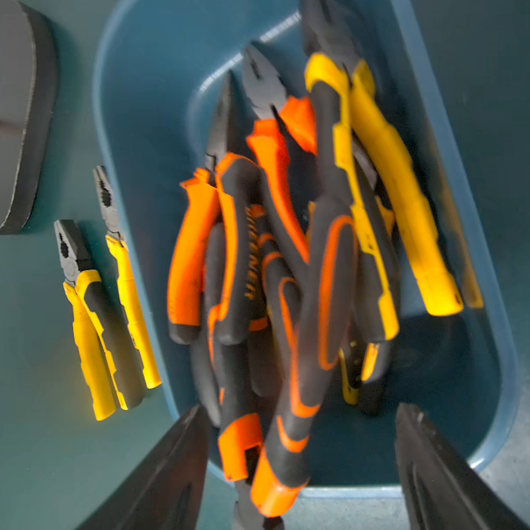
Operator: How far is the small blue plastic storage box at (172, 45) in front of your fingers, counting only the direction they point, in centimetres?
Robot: 15.7 cm.
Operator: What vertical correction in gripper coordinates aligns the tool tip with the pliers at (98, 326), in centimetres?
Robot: Down by 8.0 cm.
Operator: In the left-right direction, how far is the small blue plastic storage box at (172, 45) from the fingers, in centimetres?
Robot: Left by 7.8 cm.
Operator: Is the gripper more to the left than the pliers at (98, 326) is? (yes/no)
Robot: No.
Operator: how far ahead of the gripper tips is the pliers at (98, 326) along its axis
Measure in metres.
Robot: 0.147 m.
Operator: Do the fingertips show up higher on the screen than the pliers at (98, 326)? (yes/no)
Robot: No.
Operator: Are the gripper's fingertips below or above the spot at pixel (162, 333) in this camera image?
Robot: Below.
